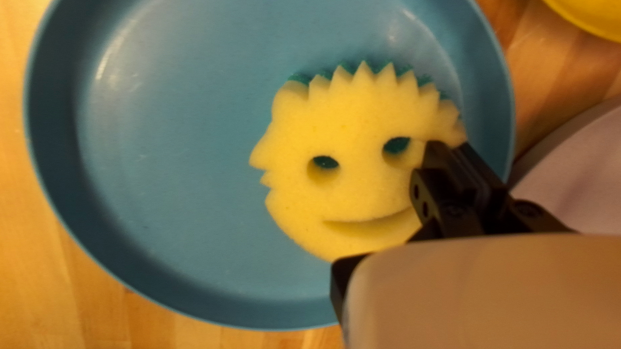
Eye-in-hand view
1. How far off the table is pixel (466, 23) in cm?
1.8 centimeters.
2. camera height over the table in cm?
18.3 centimeters.
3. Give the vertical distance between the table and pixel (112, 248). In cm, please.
1.7 centimeters.
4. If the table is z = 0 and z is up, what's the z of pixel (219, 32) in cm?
0.0 centimeters.
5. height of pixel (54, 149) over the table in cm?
1.8 centimeters.
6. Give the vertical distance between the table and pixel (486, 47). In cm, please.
2.1 centimeters.
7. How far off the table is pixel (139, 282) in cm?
2.2 centimeters.
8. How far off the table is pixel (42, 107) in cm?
2.1 centimeters.
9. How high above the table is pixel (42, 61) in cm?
2.4 centimeters.
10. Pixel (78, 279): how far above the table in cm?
0.0 centimeters.
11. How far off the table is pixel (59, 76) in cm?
1.5 centimeters.
